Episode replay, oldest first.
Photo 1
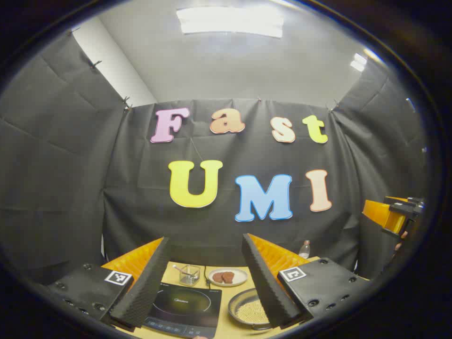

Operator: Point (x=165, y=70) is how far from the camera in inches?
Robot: 71.4 inches
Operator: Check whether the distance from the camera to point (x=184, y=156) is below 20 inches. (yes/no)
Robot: no
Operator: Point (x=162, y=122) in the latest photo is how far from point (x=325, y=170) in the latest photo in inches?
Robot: 53.6 inches
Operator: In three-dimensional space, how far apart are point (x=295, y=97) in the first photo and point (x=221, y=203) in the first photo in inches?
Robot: 101.3 inches
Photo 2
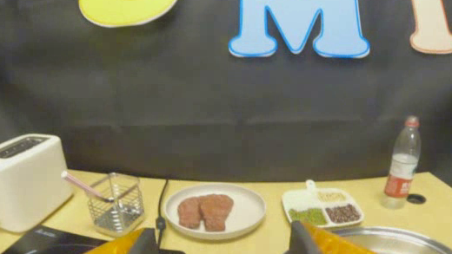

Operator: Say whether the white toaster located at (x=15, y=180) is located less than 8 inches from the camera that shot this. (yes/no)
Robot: no
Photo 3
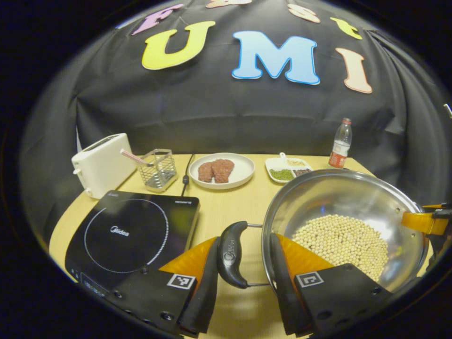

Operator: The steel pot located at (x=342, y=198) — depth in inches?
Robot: 8.1 inches
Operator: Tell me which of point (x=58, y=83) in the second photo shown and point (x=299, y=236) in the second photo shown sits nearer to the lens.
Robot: point (x=299, y=236) in the second photo shown
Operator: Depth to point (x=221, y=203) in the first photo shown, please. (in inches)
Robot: 35.6 inches
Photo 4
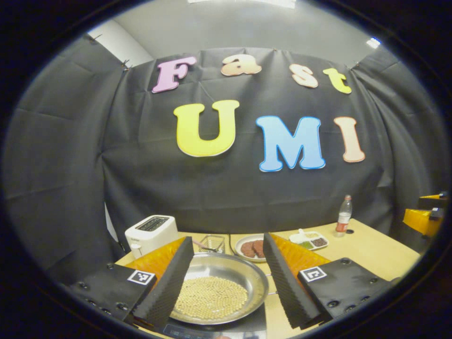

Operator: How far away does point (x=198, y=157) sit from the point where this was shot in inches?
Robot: 29.2 inches
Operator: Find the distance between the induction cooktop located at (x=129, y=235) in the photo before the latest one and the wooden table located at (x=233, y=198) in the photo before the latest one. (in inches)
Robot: 10.8 inches
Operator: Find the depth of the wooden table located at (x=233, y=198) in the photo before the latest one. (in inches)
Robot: 15.3 inches
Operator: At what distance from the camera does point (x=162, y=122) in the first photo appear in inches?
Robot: 43.3 inches
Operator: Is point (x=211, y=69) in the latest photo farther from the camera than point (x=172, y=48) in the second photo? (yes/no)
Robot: yes
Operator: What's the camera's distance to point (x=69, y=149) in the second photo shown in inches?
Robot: 29.1 inches
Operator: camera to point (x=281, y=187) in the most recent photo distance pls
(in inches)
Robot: 28.3 inches
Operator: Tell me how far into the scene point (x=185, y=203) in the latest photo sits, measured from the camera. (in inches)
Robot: 29.3 inches
